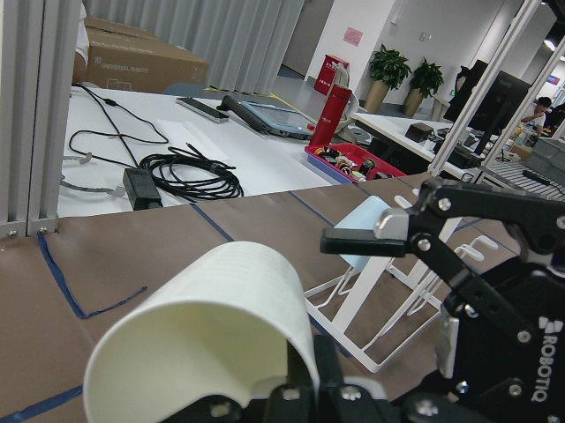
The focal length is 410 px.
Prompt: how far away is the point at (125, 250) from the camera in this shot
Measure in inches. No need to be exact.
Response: 20in

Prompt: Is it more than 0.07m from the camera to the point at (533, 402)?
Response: yes

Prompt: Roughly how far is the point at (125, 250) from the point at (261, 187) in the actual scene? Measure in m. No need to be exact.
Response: 0.51m

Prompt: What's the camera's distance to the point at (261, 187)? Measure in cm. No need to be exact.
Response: 99cm

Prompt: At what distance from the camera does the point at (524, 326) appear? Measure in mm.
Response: 166mm

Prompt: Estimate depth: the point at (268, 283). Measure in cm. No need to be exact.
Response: 15cm

